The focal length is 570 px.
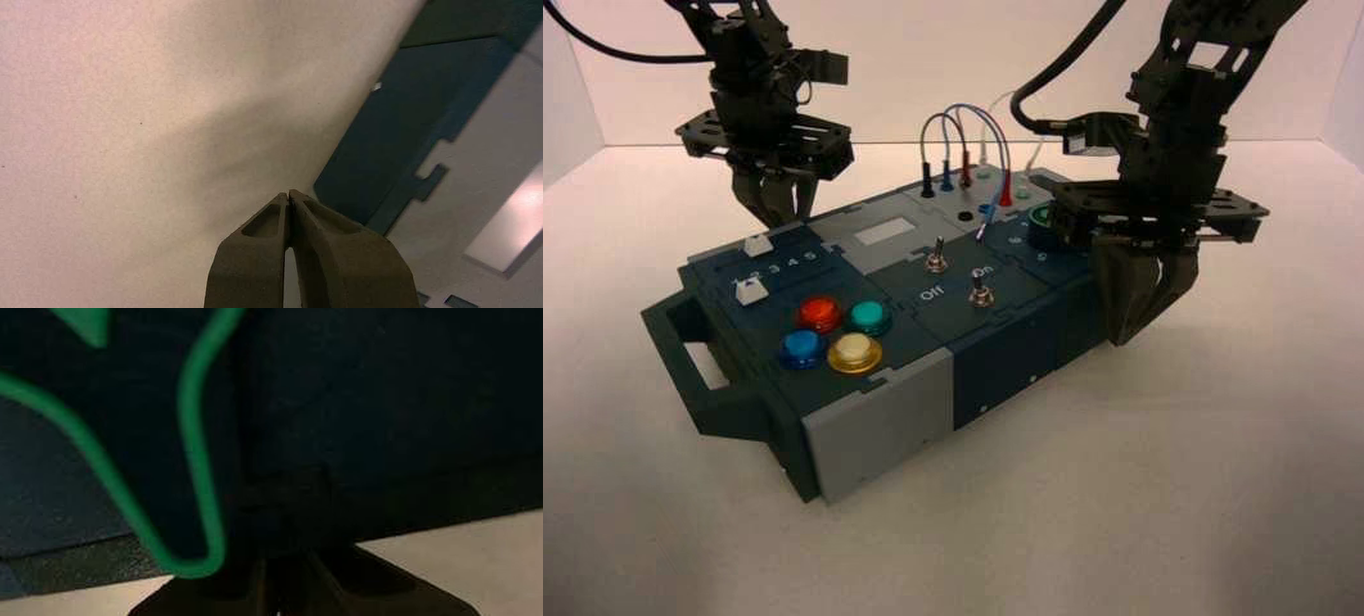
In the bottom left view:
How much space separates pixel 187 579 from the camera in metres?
0.095

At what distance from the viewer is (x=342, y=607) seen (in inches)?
3.37

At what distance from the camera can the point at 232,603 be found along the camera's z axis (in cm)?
8.8

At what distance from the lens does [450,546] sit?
19.7 centimetres
